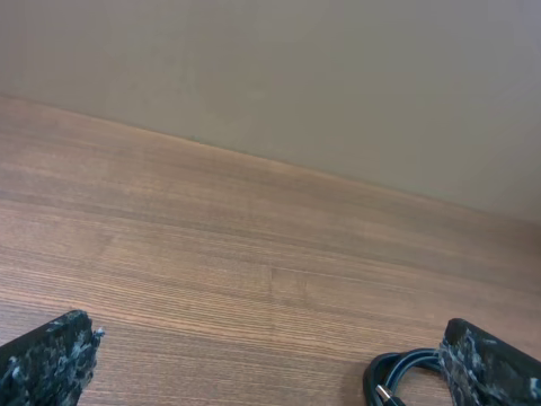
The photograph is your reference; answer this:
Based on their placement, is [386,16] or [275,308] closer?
[275,308]

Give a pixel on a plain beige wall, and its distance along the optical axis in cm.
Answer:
(361,79), 57.2 cm

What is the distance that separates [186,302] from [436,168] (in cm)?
52.6

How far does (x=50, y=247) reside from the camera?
1.065ft

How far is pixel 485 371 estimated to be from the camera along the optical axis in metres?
0.077

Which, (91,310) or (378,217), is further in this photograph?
(378,217)

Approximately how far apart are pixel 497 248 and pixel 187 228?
0.495m

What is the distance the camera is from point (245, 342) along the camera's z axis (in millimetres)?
297

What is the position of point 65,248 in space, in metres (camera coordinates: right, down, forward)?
(-0.185, 0.041, 0.328)

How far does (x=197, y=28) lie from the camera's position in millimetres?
526

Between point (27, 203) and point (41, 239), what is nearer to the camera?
point (41, 239)

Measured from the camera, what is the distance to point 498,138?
0.632 metres

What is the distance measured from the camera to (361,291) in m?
0.394

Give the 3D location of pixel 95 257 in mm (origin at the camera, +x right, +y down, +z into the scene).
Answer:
(-158, 49, 329)

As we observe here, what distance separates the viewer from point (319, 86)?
22.60 inches

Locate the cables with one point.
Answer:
[405, 368]

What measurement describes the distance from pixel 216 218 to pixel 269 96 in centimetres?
24.3

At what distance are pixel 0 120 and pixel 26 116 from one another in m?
0.035

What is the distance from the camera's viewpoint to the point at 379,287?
0.411m
